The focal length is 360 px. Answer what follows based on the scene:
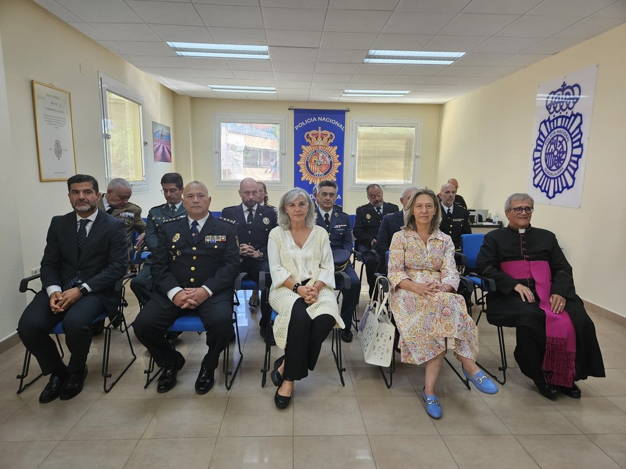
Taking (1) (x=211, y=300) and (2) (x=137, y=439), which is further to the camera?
(1) (x=211, y=300)

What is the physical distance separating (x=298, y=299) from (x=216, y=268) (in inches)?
28.8

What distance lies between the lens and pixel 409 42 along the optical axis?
4379 mm

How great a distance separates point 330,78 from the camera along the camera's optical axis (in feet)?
20.2

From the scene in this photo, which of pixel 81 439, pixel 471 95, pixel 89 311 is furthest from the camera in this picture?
pixel 471 95

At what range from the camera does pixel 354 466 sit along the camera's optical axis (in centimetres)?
190

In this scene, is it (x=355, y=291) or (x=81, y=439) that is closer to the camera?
(x=81, y=439)

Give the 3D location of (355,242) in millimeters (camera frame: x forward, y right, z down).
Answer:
(4645, 543, 100)

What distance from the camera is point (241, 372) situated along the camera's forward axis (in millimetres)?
2799

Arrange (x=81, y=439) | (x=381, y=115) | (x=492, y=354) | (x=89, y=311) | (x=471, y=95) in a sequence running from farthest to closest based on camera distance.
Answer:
(x=381, y=115) > (x=471, y=95) > (x=492, y=354) > (x=89, y=311) > (x=81, y=439)

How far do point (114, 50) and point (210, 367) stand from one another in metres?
4.59

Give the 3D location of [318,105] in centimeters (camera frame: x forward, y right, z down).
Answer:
(837, 14, -299)

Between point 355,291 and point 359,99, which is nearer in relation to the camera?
point 355,291

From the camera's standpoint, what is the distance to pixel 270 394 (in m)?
2.51

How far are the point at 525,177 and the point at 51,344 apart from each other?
232 inches

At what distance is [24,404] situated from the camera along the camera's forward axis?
2352 millimetres

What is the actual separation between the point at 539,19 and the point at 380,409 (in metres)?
4.05

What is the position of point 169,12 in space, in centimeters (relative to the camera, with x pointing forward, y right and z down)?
(366, -145, -225)

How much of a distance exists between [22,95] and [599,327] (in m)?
6.11

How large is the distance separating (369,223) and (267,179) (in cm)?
467

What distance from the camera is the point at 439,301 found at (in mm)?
2477

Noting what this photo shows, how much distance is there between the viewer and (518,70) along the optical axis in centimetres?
546

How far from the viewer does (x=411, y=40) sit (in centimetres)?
434
